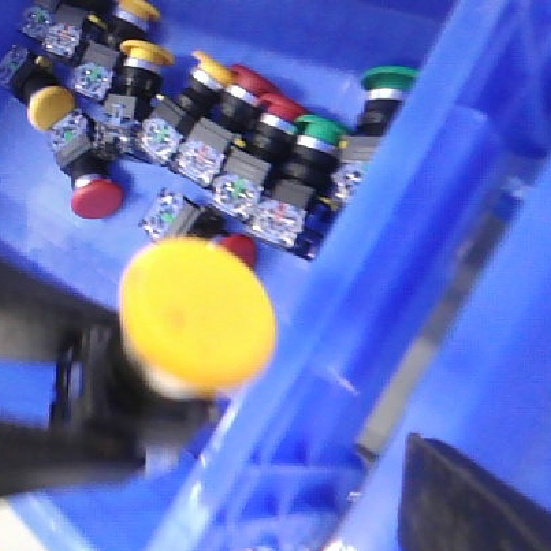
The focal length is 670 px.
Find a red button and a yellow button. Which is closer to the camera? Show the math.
Red button: at (99, 198), depth: about 47.5 cm
Yellow button: at (197, 313), depth: about 14.2 cm
Depths: 14.2 < 47.5
Closer: yellow button
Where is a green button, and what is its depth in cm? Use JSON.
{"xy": [399, 78], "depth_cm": 36.3}
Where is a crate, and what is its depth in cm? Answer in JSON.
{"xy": [509, 67], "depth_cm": 25.2}
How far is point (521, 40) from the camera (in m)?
0.249
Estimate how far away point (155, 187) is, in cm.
46.9
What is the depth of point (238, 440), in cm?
22.6
